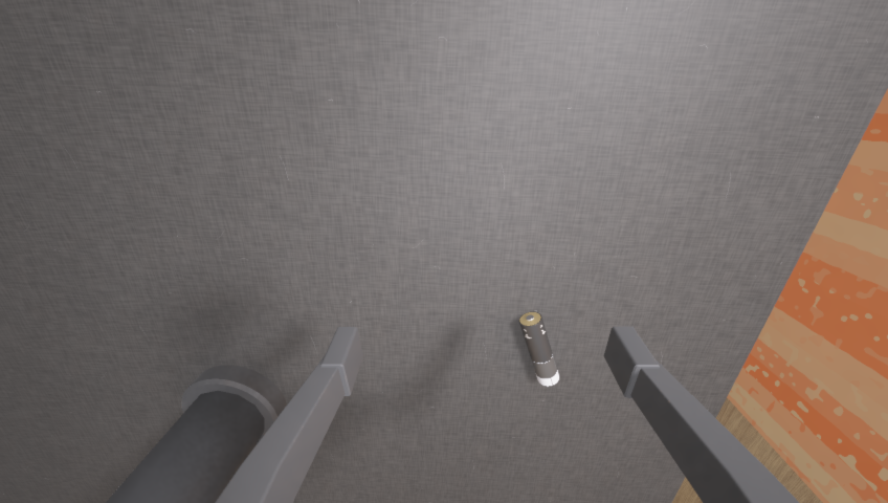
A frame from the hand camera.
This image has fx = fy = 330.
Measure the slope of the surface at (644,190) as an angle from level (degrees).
0 degrees

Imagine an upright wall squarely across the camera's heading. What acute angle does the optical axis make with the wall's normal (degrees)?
66 degrees

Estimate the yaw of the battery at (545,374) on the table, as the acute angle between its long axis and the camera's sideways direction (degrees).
70 degrees

